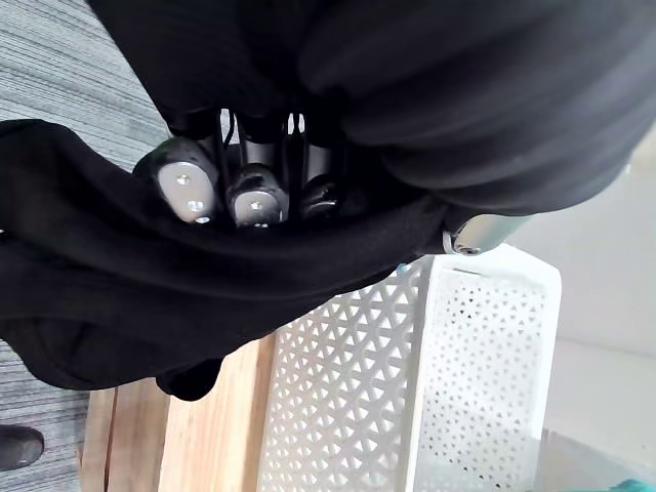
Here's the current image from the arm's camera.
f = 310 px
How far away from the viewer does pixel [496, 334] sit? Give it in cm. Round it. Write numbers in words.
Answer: Thirty-six centimetres
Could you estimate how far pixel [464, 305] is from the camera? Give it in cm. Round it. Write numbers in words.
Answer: Thirty-eight centimetres
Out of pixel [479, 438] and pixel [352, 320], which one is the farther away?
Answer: Pixel [479, 438]
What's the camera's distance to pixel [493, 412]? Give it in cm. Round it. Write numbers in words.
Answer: Thirty-six centimetres
